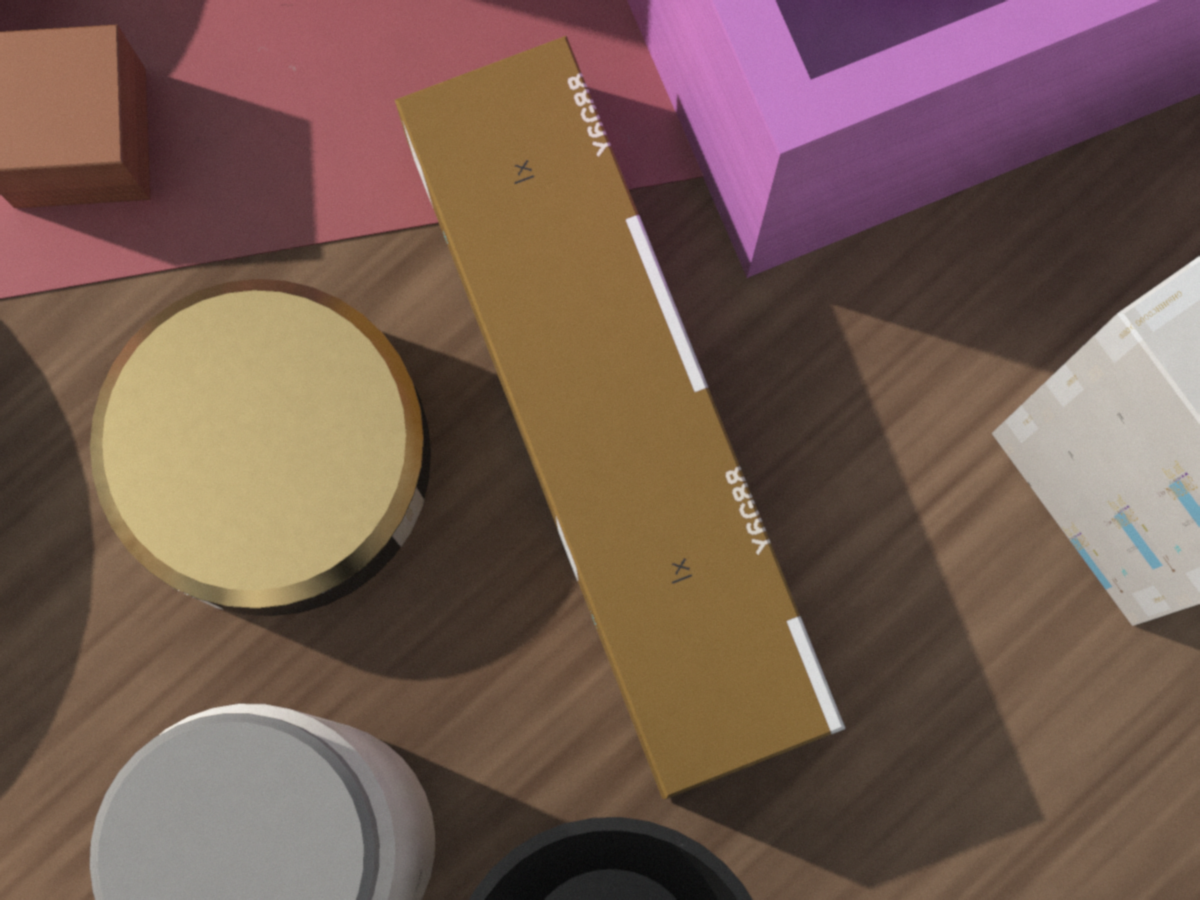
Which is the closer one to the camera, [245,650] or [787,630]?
[787,630]

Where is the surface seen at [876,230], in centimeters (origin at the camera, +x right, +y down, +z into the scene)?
(7.5, -6.0, 61.9)

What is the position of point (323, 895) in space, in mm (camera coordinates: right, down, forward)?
(-56, 90, 457)

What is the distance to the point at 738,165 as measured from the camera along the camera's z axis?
55.8cm

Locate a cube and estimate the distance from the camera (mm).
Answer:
(72, 118), 585 mm

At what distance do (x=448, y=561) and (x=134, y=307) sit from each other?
110mm

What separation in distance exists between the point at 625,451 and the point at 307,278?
10.9 cm

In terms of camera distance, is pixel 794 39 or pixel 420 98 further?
pixel 794 39

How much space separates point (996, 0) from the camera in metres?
0.626

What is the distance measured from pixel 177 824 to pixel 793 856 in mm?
194

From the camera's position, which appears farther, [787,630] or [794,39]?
[794,39]

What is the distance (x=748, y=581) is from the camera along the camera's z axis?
564mm

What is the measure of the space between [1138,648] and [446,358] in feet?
0.657

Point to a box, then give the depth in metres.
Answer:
[617,419], 0.570 metres

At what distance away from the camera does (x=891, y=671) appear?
60.1 cm

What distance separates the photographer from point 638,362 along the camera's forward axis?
57.3 cm

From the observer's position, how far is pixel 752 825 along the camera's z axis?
59.5 cm

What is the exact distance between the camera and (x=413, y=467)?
0.576 meters

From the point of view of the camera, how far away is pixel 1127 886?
592mm
